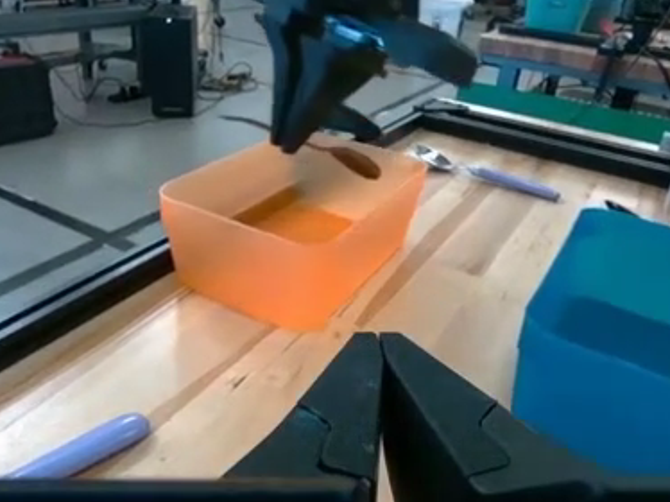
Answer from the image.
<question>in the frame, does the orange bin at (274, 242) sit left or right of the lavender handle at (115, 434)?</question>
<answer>right</answer>
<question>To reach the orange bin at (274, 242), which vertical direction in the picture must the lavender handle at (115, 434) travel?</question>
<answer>up</answer>
